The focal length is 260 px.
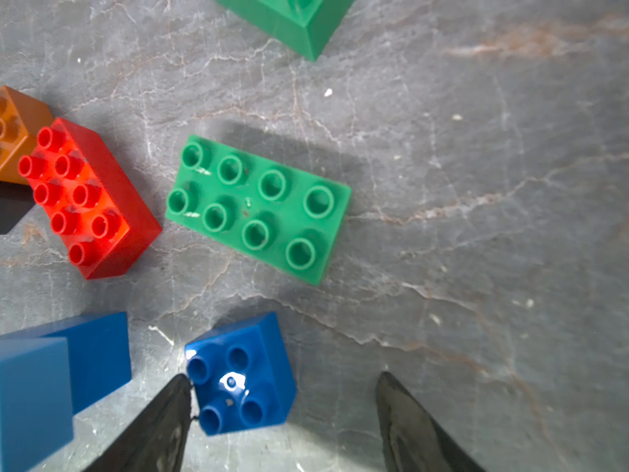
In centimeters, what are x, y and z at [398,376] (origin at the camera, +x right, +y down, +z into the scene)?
(2.9, 4.8, 10.1)

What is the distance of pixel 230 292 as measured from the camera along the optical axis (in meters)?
0.11

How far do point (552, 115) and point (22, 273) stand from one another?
0.25 metres

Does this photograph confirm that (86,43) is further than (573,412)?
Yes

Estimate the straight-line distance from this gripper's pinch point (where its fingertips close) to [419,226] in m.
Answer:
0.07

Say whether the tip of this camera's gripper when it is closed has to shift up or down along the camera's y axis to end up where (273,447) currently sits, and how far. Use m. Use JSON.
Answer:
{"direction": "down", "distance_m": 0.031}

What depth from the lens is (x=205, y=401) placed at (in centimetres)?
9.1

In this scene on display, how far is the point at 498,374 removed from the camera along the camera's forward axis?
96 mm

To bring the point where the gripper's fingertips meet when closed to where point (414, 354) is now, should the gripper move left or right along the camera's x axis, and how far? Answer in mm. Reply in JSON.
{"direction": "right", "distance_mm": 46}

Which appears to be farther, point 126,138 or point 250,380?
point 126,138

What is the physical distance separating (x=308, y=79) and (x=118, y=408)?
0.551 ft

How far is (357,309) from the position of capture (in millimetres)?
103

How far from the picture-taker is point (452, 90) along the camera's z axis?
0.327ft

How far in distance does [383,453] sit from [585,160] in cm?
10.9

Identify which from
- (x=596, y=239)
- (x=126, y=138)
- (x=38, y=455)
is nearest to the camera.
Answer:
(x=38, y=455)

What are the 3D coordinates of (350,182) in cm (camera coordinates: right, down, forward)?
(1.3, -1.9, 10.4)

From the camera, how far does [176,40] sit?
0.12 m

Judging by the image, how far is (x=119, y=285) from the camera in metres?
0.12

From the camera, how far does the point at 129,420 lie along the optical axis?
0.12 m

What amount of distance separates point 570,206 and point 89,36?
0.22 meters

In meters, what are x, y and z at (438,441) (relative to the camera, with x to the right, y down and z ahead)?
(0.029, 0.046, 0.068)

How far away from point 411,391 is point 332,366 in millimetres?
28

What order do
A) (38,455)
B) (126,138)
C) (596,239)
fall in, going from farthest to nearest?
(126,138), (596,239), (38,455)

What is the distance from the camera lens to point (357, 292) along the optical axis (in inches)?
4.06

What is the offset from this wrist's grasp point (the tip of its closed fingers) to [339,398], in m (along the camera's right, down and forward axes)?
(0.020, 0.008, 0.009)

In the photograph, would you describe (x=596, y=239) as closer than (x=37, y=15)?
Yes

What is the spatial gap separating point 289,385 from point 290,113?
10.0 centimetres
